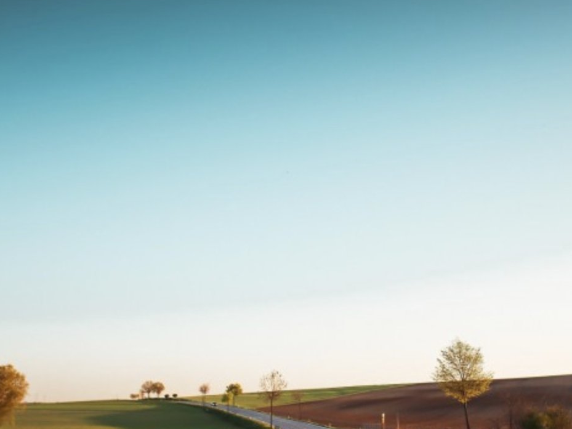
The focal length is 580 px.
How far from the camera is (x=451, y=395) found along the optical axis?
52828mm

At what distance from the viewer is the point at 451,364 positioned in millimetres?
53077

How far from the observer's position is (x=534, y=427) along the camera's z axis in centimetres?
5301

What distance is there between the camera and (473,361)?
52436 millimetres

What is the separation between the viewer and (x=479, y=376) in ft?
171

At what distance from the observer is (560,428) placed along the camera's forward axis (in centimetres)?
5270

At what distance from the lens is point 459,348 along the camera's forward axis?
174ft
